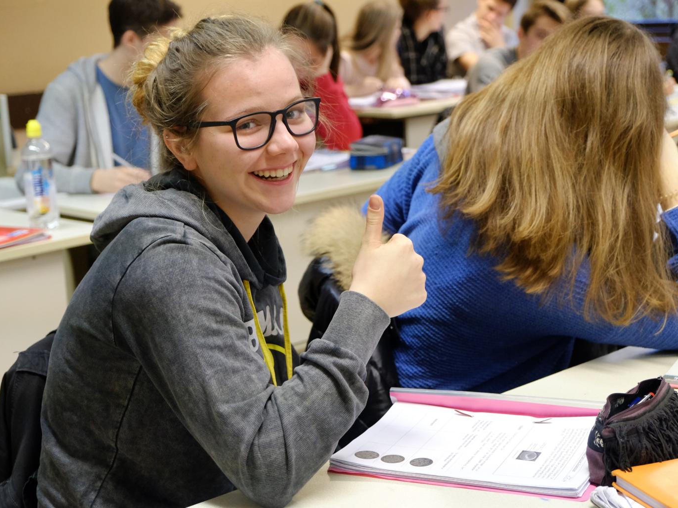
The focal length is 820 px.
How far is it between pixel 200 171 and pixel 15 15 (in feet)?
13.5

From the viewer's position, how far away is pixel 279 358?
1.28 m

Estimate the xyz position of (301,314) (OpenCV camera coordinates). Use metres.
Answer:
(-0.14, 0.22, 2.92)

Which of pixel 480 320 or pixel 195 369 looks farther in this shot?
pixel 480 320

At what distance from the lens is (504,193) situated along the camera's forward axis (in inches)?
52.5

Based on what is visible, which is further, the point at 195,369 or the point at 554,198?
the point at 554,198

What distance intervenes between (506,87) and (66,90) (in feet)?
6.56

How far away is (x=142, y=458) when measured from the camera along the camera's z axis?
3.42 feet

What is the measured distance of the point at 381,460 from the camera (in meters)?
1.02

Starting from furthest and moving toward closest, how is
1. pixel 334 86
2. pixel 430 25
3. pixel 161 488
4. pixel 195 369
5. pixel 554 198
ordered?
pixel 430 25
pixel 334 86
pixel 554 198
pixel 161 488
pixel 195 369

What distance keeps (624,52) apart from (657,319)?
0.44 m

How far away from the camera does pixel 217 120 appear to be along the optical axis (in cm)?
102

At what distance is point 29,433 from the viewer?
1109 mm

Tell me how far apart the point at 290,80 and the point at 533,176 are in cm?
46

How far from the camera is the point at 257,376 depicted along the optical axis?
914 millimetres

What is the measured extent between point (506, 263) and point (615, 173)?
235mm

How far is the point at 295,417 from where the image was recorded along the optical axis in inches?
35.3

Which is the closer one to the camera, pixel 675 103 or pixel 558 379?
pixel 558 379

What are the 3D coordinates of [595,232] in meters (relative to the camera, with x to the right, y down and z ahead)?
(0.41, -0.03, 1.30)

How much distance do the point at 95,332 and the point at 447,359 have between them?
0.69 meters

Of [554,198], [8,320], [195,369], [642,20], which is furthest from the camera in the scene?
[642,20]

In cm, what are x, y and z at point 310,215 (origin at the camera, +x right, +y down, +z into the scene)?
(-10, -14, 292)

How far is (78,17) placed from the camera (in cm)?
493
